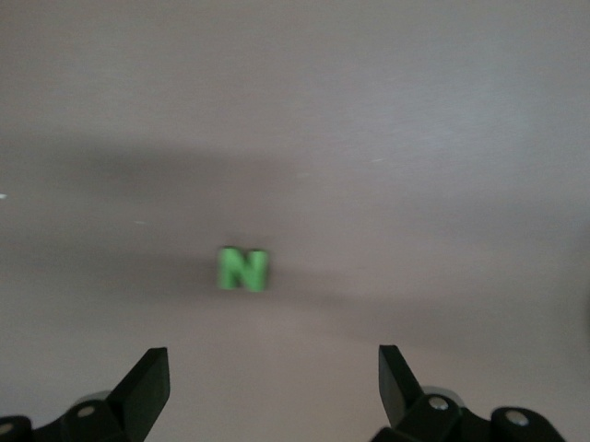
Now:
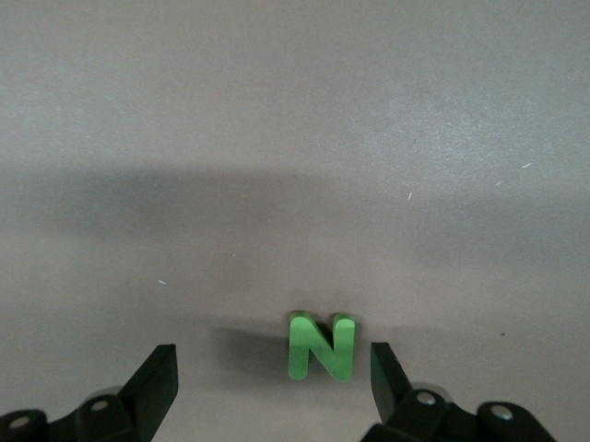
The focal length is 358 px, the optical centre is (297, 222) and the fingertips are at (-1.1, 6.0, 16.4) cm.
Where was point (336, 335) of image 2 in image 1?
[253, 263]
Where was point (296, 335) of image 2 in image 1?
[225, 261]
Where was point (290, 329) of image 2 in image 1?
[221, 257]
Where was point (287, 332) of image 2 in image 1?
[220, 260]
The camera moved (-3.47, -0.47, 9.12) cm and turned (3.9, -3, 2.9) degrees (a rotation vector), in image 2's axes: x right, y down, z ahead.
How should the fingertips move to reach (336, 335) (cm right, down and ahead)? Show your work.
In image 1: (253, 263)
Lens distortion: small
Without the rotation = (253, 263) rotated by (-3.9, 3, -2.9) degrees = (274, 289)
Parallax in x = 274 − 336 = -62 px
Pixels from centre = 274 − 297 = -23 px
Depth = (focal length × move right − pixels from centre × move ahead) / parallax = (358 × (-3.47) − (-23) × 9.12) / (-62) = (-1242.26 − (-209.76)) / (-62) = -1032.5 / (-62) = 16.7 cm
Right of the camera = (x − centre x) × depth / focal length = (336 − 297) × 16.7 / 358 = 1.8 cm
Down from the camera = (y − centre y) × depth / focal length = (335 − 222) × 16.7 / 358 = 5.3 cm
From the fingertips = (right, down, depth) − fingertips = (1.8, 5.3, 16.7) − (-1.1, 6.0, 16.4) = (2.9, -0.7, 0.3) cm
Would closing now pinch that exact spot? maybe
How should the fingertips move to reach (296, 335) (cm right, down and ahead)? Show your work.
In image 1: (225, 261)
Lens distortion: small
Without the rotation = (225, 261) rotated by (-3.9, 3, -2.9) degrees = (246, 289)
Parallax in x = 246 − 296 = -50 px
Pixels from centre = 246 − 297 = -51 px
Depth = (focal length × move right − pixels from centre × move ahead) / parallax = (358 × (-3.47) − (-51) × 9.12) / (-50) = (-1242.26 − (-465.12)) / (-50) = -777.14 / (-50) = 15.5 cm
Right of the camera = (x − centre x) × depth / focal length = (296 − 297) × 15.5 / 358 = 0.0 cm
Down from the camera = (y − centre y) × depth / focal length = (335 − 222) × 15.5 / 358 = 4.9 cm
From the fingertips = (right, down, depth) − fingertips = (0.0, 4.9, 15.5) − (-1.1, 6.0, 16.4) = (1.1, -1.1, -0.9) cm
Would closing now pinch that exact spot? maybe
